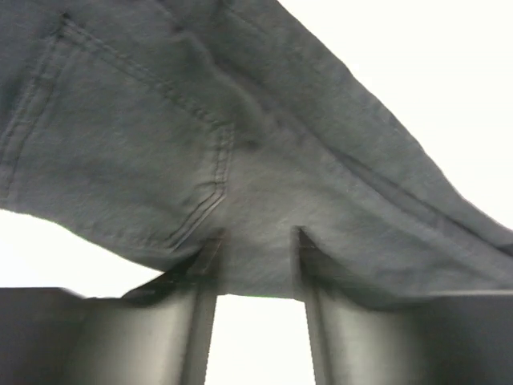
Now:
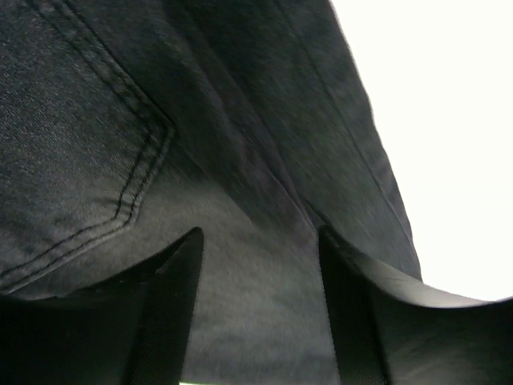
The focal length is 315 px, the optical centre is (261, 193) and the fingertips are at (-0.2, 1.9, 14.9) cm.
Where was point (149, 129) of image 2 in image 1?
[220, 129]
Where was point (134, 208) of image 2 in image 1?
[224, 183]
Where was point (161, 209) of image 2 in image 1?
[239, 179]
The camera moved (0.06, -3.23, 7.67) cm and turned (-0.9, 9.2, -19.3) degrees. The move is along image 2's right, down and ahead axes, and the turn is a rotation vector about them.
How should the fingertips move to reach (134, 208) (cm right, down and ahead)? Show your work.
In image 1: (224, 183)
Lens distortion: small
Corrected for the turn = (224, 183) rotated by (0.9, -9.2, 19.3) degrees = (179, 157)
Disparity in y = 157 - 208 = -51 px
Pixels from centre = 157 - 193 = -36 px
Depth = (focal length × move down - pixels from centre × move ahead) / disparity = (315 × (-3.23) - (-36) × 7.67) / (-51) = (-1017.45 - (-276.12)) / (-51) = -741.33 / (-51) = 14.5 cm
Right of the camera = (x - centre x) × depth / focal length = (134 - 261) × 14.5 / 315 = -5.8 cm
Down from the camera = (y - centre y) × depth / focal length = (208 - 193) × 14.5 / 315 = 0.7 cm
Offset = (right, down, depth) - fingertips = (-5.8, 0.7, 14.5) - (-0.2, 1.9, 14.9) = (-5.6, -1.2, -0.4) cm
If I closed now, would that point be between the fingertips? no
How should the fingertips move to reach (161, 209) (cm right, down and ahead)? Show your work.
In image 1: (239, 179)
Lens distortion: small
Corrected for the turn = (239, 179) rotated by (0.9, -9.2, 19.3) degrees = (195, 159)
Disparity in y = 159 - 209 = -50 px
Pixels from centre = 159 - 193 = -34 px
Depth = (focal length × move down - pixels from centre × move ahead) / disparity = (315 × (-3.23) - (-34) × 7.67) / (-50) = (-1017.45 - (-260.78)) / (-50) = -756.67 / (-50) = 15.1 cm
Right of the camera = (x - centre x) × depth / focal length = (161 - 261) × 15.1 / 315 = -4.8 cm
Down from the camera = (y - centre y) × depth / focal length = (209 - 193) × 15.1 / 315 = 0.8 cm
Offset = (right, down, depth) - fingertips = (-4.8, 0.8, 15.1) - (-0.2, 1.9, 14.9) = (-4.6, -1.1, 0.2) cm
If I closed now, would that point be between the fingertips? maybe
